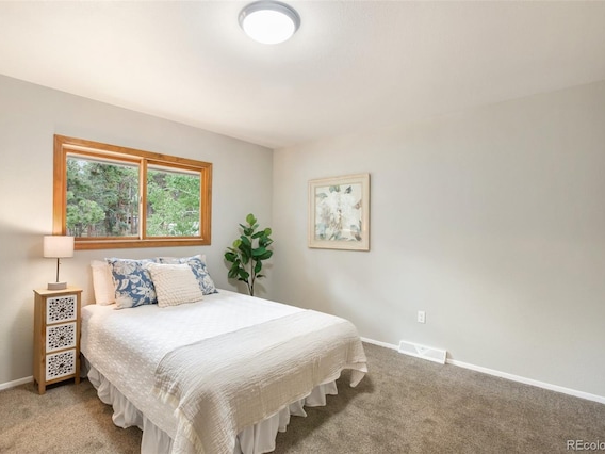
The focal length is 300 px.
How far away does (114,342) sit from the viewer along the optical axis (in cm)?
205

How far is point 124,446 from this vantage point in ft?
5.76

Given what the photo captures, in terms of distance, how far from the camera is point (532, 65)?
222 centimetres

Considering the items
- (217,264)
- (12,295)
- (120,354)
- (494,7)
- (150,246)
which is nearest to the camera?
(494,7)

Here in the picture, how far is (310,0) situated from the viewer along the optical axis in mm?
1581

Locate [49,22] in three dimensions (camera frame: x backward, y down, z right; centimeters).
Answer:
(-175, -120, -149)

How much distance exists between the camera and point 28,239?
2459mm

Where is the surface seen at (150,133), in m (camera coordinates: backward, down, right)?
(-3.22, -1.00, -1.63)

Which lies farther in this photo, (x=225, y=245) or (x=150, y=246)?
(x=225, y=245)

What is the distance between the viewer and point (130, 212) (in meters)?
3.22

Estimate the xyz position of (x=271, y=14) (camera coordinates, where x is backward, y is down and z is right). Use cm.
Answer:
(-162, -113, -17)

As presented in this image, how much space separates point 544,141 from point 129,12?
320cm

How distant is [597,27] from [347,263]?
2812 mm

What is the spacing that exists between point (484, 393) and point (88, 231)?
3.77 m

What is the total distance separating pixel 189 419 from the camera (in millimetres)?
1416

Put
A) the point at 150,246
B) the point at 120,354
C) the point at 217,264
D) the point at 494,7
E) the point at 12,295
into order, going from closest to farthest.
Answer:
the point at 494,7 → the point at 120,354 → the point at 12,295 → the point at 150,246 → the point at 217,264

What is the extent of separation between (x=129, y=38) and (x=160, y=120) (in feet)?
4.82

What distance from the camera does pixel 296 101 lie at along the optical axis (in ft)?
9.35

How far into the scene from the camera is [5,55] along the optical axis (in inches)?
82.4

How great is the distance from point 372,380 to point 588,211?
2197mm

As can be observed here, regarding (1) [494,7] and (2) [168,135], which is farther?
(2) [168,135]

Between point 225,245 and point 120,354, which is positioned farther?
point 225,245

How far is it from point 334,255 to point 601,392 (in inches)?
102
